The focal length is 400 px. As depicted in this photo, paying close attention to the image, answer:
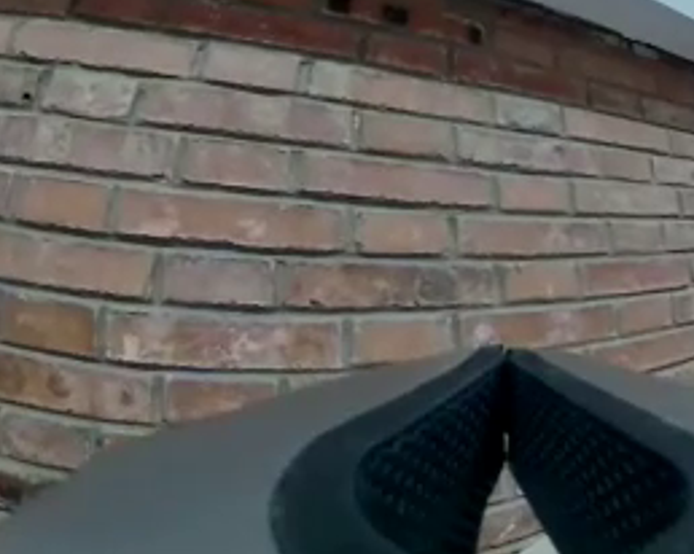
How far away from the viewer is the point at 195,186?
0.443 metres

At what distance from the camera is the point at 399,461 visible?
76 millimetres

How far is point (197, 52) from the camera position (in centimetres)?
44.5

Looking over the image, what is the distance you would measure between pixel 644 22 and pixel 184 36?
0.679m

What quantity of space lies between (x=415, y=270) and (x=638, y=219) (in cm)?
37.4

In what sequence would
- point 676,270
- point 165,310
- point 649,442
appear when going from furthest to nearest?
point 676,270
point 165,310
point 649,442

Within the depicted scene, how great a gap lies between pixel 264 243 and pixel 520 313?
0.308 meters

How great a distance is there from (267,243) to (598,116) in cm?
51.4

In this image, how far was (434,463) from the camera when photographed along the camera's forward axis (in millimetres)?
84

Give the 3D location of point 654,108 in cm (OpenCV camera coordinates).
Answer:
(53.3, -27.8, 53.1)

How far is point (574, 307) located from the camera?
0.494m

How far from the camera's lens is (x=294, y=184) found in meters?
0.454

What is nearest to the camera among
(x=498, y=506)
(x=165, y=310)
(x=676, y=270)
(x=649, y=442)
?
(x=649, y=442)

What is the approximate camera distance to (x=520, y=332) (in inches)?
18.96

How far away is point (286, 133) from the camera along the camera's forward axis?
1.493ft

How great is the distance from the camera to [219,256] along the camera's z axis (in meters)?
0.444

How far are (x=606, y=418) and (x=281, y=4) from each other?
549mm

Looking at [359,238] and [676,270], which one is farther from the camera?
[676,270]

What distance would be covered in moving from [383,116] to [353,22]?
0.138 metres

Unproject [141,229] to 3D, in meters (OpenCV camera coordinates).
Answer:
(-0.213, -0.039, 0.435)

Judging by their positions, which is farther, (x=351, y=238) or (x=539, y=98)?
(x=539, y=98)

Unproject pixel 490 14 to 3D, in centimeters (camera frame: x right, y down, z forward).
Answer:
(19.4, -38.7, 49.3)

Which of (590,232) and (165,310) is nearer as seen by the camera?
(165,310)
